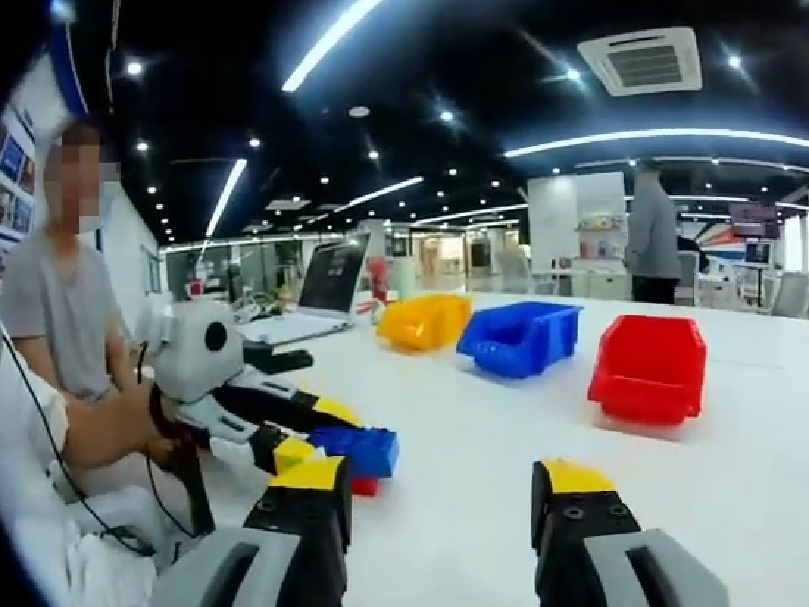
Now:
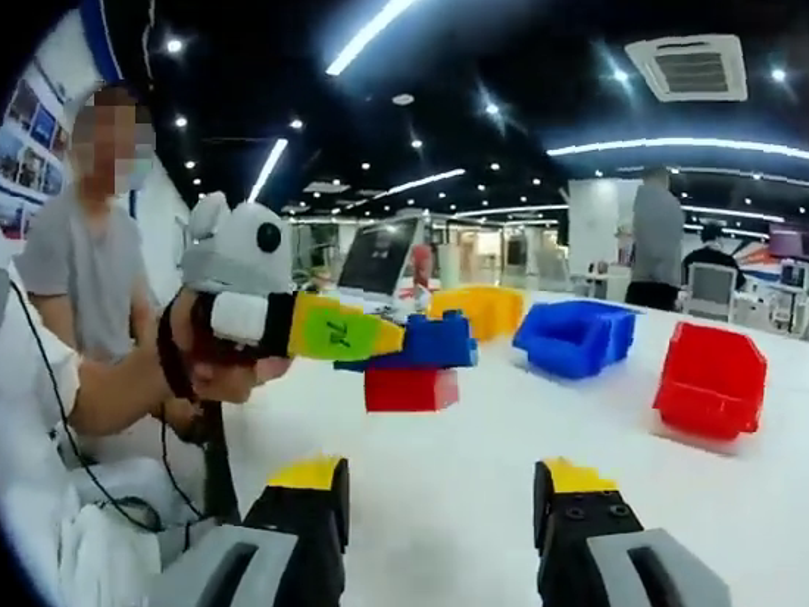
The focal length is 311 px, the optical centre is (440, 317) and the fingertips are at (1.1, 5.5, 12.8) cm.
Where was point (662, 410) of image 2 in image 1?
[603, 403]
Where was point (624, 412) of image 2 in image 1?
[568, 407]
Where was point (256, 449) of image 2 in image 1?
[229, 473]
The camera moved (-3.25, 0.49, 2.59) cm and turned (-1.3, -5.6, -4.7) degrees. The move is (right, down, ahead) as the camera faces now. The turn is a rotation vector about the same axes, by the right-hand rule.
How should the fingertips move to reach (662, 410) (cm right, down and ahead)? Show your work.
In image 1: (603, 403)
Lens distortion: too large to triangulate
Depth ≈ 23.0 cm
Right of the camera ≈ 21.2 cm
Down from the camera ≈ 8.9 cm
Offset = (right, down, depth) - fingertips = (21.2, 8.9, 23.0) - (1.1, 5.5, 12.8) = (20.1, 3.4, 10.2) cm
Between the fingers? no
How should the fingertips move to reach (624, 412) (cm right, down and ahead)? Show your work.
In image 1: (568, 407)
Lens distortion: too large to triangulate
Depth ≈ 26.7 cm
Right of the camera ≈ 18.9 cm
Down from the camera ≈ 9.7 cm
Offset = (right, down, depth) - fingertips = (18.9, 9.7, 26.7) - (1.1, 5.5, 12.8) = (17.8, 4.2, 13.9) cm
Between the fingers? no
